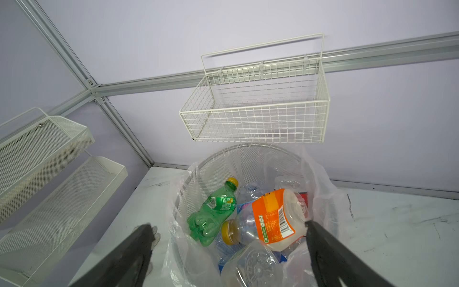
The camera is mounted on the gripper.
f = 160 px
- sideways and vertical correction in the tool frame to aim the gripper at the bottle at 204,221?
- 3.8cm left / 17.0cm down
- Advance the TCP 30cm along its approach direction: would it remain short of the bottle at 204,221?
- No
